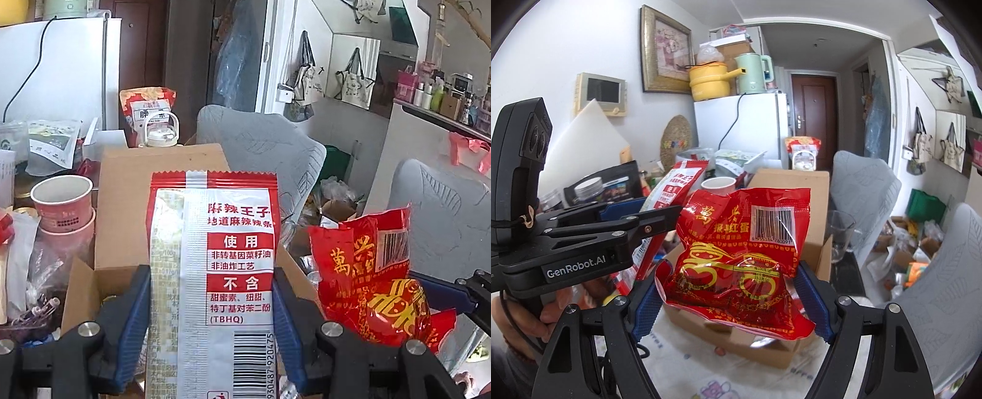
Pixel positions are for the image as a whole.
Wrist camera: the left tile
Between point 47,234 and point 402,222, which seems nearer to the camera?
point 402,222

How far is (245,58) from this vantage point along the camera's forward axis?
1937 millimetres

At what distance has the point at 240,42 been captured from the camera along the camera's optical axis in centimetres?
191.2

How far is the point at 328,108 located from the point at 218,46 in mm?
995

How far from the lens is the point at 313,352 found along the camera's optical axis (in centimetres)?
7.4

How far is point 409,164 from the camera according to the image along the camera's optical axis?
2.083 feet

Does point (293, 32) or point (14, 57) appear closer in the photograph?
point (14, 57)

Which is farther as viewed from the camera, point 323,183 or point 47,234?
point 323,183

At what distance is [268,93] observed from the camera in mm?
1892

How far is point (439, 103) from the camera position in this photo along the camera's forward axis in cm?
129.5

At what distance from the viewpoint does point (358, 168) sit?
2.13 meters

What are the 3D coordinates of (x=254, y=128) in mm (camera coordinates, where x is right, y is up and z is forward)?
(27, 190, 779)

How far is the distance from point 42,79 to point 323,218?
1545 millimetres

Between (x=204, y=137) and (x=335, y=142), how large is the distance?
5.581 ft

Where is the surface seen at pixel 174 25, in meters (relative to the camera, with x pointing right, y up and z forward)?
(-0.808, 2.150, 3.089)

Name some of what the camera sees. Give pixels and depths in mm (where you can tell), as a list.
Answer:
- long red-and-silver spicy strip packet [211, 318]: 102 mm
- open cardboard box [160, 164]
- white fridge [41, 68]: 639 mm
- pink paper cup [63, 203]: 303 mm

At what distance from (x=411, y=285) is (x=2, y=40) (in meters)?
0.99

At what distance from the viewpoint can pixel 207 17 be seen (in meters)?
2.62
